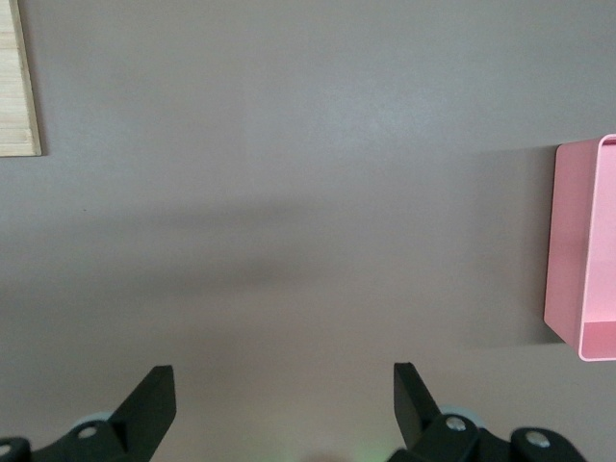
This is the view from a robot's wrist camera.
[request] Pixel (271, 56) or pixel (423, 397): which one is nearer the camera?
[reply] pixel (423, 397)
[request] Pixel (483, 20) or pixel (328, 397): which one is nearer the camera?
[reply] pixel (483, 20)
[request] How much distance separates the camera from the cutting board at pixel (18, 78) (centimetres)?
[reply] 55 cm
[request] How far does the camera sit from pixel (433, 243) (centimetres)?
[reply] 60 cm
